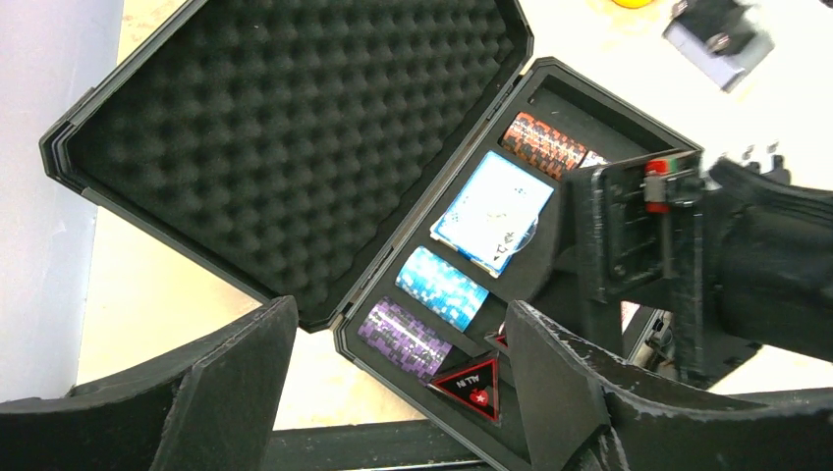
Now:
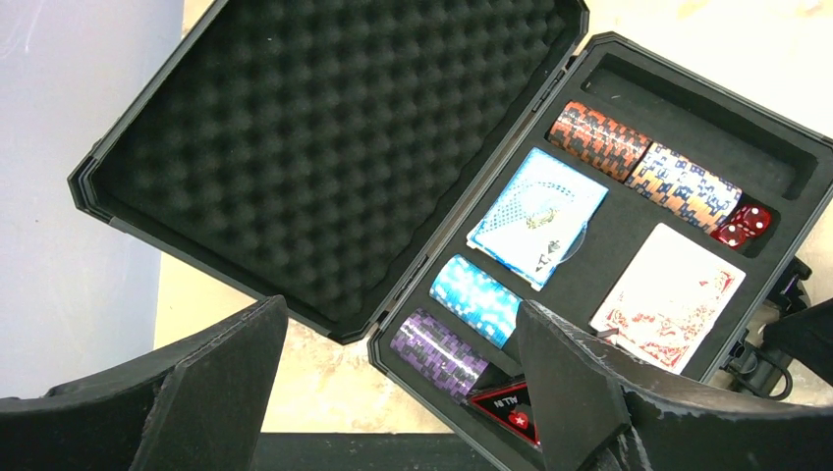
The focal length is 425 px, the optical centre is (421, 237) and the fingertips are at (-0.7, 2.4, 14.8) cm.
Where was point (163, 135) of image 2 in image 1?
[142, 109]
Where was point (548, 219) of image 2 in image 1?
[503, 213]
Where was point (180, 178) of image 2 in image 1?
[156, 154]
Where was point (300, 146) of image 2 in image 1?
[277, 134]
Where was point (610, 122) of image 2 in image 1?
[554, 131]
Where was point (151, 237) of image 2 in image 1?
[127, 213]
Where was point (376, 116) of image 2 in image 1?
[350, 111]
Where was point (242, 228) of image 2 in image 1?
[214, 211]
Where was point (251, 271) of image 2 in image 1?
[221, 256]
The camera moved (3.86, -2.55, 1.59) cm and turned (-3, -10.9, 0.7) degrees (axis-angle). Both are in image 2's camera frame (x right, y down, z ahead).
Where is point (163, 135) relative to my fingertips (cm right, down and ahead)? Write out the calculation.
In image 1: (142, 109)
Lens distortion: small
Without the rotation = (142, 109) rotated by (3, 10.9, -0.7) degrees = (241, 101)
Disparity in x = 241 - 163 = 78 px
Pixels from centre = 241 - 421 = -180 px
Depth = (focal length * move right - pixels from centre * move ahead) / disparity = (425 * 3.86 - (-180) * 1.59) / 78 = (1640.5 - (-286.2)) / 78 = 1926.7 / 78 = 24.7 cm
Right of the camera: about -15.2 cm
Down from the camera: about -6.0 cm
From the fingertips = (right, down, depth) - fingertips = (-15.2, -6.0, 24.7) - (-0.7, 2.4, 14.8) = (-14.5, -8.4, 9.9) cm
Would the fingertips close on that exact spot? no
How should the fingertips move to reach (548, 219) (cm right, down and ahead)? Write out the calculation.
In image 1: (503, 213)
Lens distortion: small
Without the rotation = (503, 213) rotated by (3, 10.9, -0.7) degrees = (591, 187)
Disparity in x = 591 - 548 = 43 px
Pixels from centre = 591 - 421 = 170 px
Depth = (focal length * move right - pixels from centre * move ahead) / disparity = (425 * 3.86 - 170 * 1.59) / 43 = (1640.5 - 270.3) / 43 = 1370.2 / 43 = 31.9 cm
Right of the camera = (x - centre x) * depth / focal length = (548 - 421) * 31.9 / 425 = 9.5 cm
Down from the camera = (y - centre y) * depth / focal length = (219 - 237) * 31.9 / 425 = -1.4 cm
From the fingertips = (right, down, depth) - fingertips = (9.5, -1.4, 31.9) - (-0.7, 2.4, 14.8) = (10.2, -3.8, 17.1) cm
Would the fingertips close on that exact spot? no
